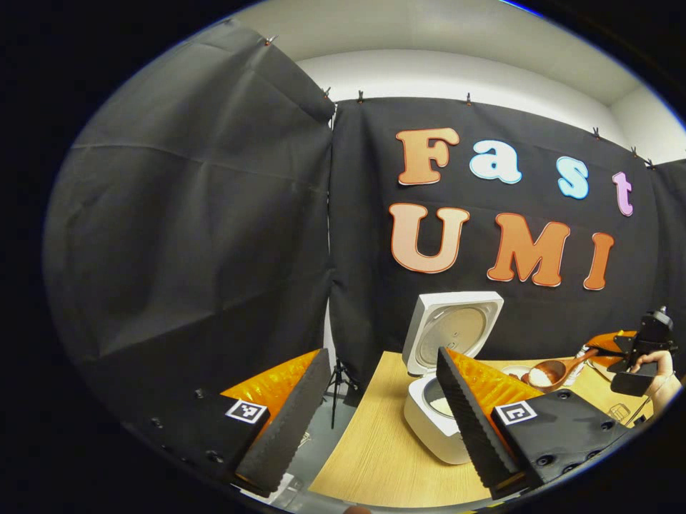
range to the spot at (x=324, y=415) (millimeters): 1116
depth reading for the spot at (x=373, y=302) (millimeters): 1037
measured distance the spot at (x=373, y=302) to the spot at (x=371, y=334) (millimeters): 197
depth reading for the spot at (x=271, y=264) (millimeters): 699
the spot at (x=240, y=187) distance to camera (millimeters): 551
